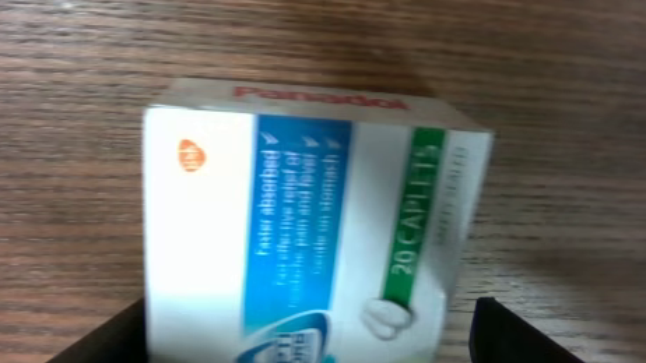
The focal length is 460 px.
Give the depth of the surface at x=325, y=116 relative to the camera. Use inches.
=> 2.6 in
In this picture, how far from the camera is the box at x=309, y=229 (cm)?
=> 7.0 cm
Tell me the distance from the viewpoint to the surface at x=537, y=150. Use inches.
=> 3.8 in
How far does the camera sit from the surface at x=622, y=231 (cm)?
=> 10.8 cm
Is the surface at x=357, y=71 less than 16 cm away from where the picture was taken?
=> yes
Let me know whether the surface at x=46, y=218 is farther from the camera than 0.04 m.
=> yes
